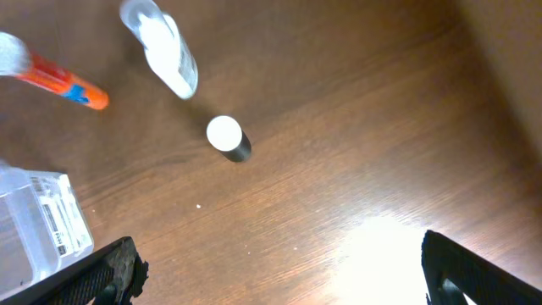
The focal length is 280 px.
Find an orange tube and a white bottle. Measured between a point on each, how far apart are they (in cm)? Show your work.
Orange tube: at (46, 75), depth ≈ 25.1 cm
White bottle: at (151, 24), depth ≈ 23.3 cm
Difference in the image plane ≈ 11.2 cm
Depth difference = 25.1 - 23.3 = 1.8 cm
Straight-line distance = sqrt(difference in the image plane^2 + depth difference^2) = sqrt(11.2^2 + 1.8^2) = 11.3 cm
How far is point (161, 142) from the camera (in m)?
0.355
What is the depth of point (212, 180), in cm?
35.4
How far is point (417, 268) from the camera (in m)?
0.090
